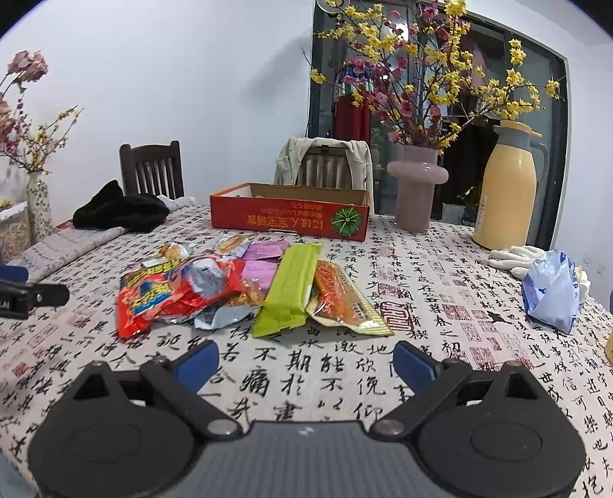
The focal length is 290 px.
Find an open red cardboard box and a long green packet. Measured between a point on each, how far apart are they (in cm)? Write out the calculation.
Open red cardboard box: pixel (289, 217), depth ≈ 53.2 cm
Long green packet: pixel (289, 287), depth ≈ 27.5 cm
Gap across the image ≈ 12.5 cm
Depth gap = 53.2 - 27.5 = 25.7 cm
Straight-line distance = √(gap across the image² + depth gap²) = √(12.5² + 25.7²) = 28.6 cm
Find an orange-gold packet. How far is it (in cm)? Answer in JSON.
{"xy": [345, 303], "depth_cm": 29.7}
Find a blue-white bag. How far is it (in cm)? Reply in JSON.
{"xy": [552, 295], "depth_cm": 26.2}
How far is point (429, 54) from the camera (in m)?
0.353
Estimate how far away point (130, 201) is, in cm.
58.7
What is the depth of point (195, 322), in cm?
25.3
